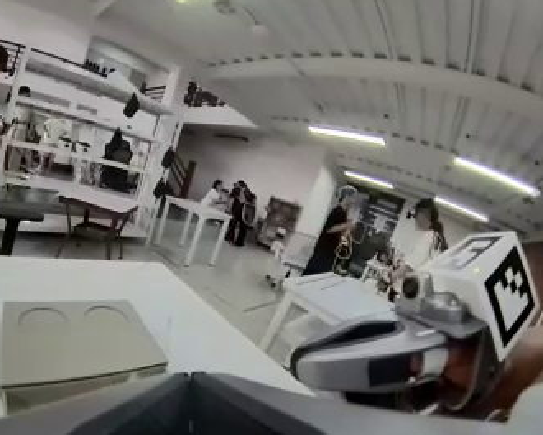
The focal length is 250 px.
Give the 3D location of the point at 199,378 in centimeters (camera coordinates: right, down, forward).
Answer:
(-2.7, 6.9, 9.0)

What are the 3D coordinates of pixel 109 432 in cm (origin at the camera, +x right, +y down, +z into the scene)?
(-4.2, 6.3, 4.5)

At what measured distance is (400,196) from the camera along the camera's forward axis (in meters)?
6.521

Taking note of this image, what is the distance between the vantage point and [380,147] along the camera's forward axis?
17.141ft

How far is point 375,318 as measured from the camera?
208 millimetres

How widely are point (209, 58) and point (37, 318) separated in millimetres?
4093

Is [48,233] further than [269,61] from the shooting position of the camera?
No

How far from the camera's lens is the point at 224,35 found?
279.6 centimetres

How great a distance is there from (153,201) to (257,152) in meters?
3.674

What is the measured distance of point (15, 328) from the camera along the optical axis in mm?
197

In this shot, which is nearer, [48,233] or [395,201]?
[48,233]

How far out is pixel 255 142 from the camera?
6354mm

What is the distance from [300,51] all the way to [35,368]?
3.509 metres

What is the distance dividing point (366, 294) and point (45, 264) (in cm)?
164.1

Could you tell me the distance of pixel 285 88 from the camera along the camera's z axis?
12.928 feet

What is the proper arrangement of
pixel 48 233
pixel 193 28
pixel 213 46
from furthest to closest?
1. pixel 213 46
2. pixel 193 28
3. pixel 48 233

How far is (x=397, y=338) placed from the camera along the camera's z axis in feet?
0.552

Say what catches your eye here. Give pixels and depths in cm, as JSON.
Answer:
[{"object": "box", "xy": [74, 338], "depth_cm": 25.1}]
